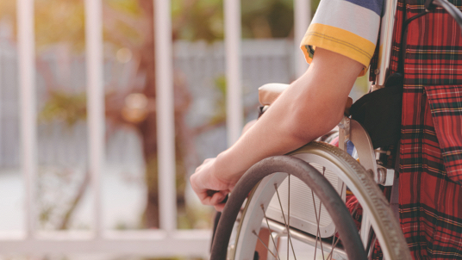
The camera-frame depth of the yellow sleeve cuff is 95.4 centimetres.
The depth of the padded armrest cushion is 126.4 centimetres.
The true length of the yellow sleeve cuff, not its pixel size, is 13.0 centimetres.
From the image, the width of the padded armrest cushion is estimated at 4.3 centimetres.
